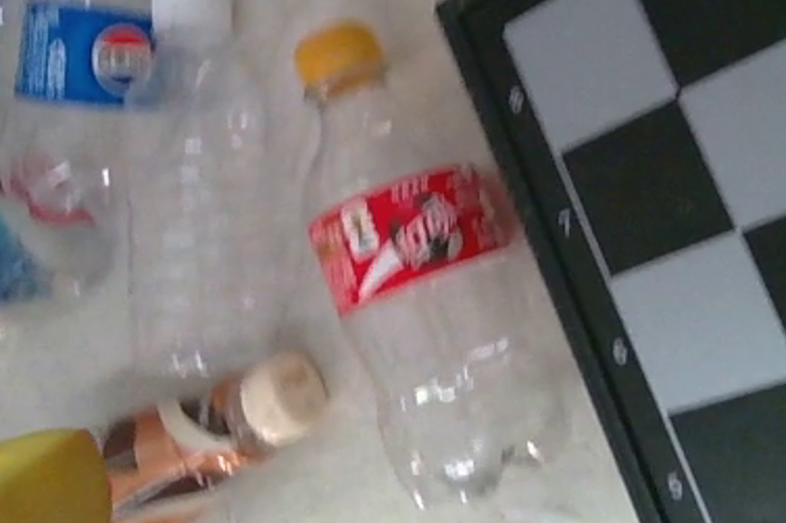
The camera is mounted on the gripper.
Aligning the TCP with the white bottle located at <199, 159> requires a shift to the left.
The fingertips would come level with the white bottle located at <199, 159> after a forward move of 242 mm.
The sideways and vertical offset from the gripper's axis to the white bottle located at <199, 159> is 129 mm left and 79 mm down.
